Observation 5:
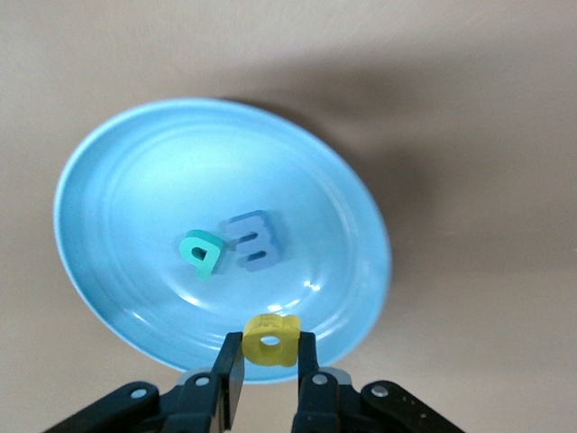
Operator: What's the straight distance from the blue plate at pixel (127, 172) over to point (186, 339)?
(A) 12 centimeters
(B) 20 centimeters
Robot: (A) 12 centimeters
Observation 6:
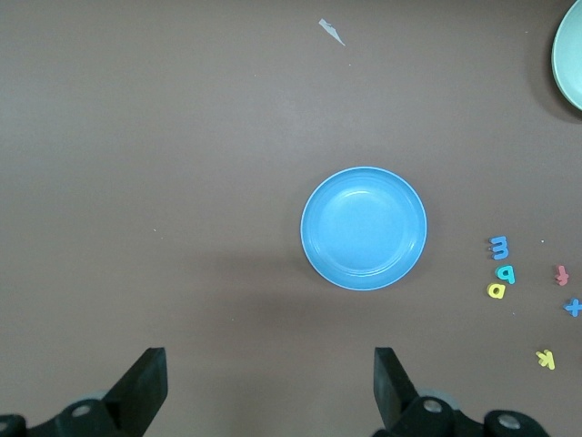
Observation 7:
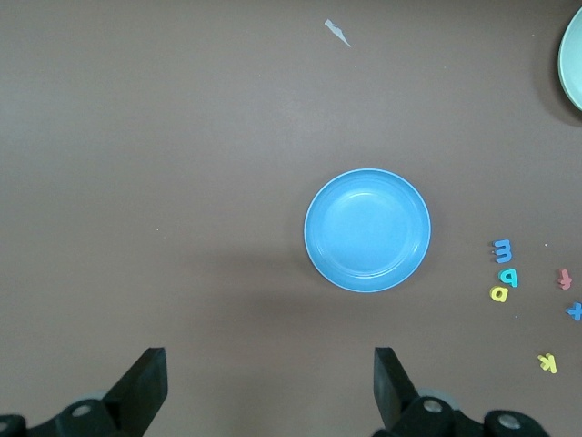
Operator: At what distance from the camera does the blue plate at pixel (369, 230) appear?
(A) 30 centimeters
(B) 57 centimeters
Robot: (B) 57 centimeters
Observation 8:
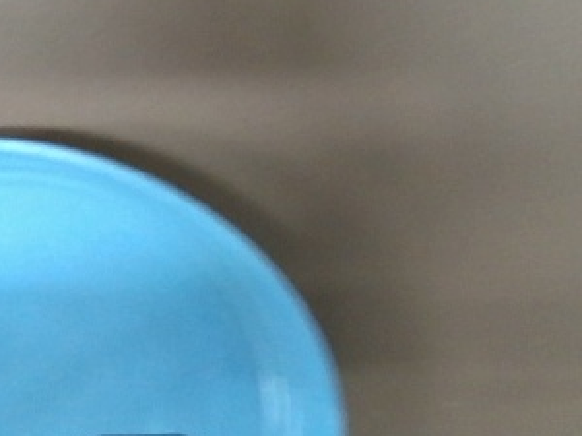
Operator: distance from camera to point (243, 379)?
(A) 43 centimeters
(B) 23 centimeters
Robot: (B) 23 centimeters
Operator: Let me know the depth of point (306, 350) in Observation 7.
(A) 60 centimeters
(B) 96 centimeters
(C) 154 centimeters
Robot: (A) 60 centimeters
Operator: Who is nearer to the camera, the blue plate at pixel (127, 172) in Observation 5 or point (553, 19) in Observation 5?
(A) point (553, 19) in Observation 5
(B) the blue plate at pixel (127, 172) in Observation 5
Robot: (A) point (553, 19) in Observation 5
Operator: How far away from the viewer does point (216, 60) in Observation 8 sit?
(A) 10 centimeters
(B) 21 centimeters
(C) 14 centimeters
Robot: (B) 21 centimeters
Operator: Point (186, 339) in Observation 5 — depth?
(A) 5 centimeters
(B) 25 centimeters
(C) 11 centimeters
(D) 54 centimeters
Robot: (B) 25 centimeters
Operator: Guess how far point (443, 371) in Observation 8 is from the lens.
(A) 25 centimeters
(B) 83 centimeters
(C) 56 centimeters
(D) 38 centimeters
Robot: (A) 25 centimeters
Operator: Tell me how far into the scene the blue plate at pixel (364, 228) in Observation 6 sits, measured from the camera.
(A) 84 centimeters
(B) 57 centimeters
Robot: (B) 57 centimeters
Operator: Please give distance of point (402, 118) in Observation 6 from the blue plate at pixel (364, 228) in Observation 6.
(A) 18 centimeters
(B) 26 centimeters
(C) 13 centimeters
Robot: (A) 18 centimeters
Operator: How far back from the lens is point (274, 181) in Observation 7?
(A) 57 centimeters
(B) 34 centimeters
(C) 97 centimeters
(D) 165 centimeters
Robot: (A) 57 centimeters
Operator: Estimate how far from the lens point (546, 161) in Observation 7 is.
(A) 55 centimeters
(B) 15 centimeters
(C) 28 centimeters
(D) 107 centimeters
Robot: (A) 55 centimeters
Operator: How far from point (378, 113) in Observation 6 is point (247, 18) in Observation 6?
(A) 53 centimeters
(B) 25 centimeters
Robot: (B) 25 centimeters
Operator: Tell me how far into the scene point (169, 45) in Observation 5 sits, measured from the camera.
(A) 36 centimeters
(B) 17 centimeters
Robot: (B) 17 centimeters
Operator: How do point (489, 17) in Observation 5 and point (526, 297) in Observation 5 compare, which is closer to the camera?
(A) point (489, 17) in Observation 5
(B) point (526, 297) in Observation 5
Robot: (A) point (489, 17) in Observation 5
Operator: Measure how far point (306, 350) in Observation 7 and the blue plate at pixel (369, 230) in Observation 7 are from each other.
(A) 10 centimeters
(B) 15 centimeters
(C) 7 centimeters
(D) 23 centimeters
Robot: (D) 23 centimeters
